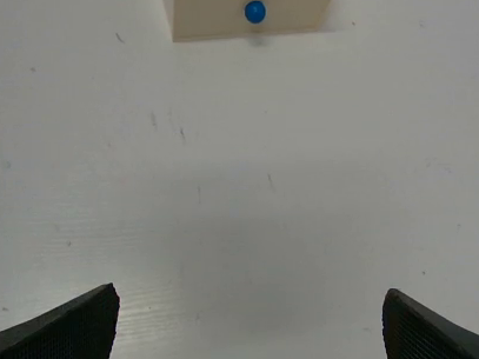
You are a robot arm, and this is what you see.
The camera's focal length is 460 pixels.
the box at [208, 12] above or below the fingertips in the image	above
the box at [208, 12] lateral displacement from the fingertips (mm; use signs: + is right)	-49
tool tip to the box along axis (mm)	331
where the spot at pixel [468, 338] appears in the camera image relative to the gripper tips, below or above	below
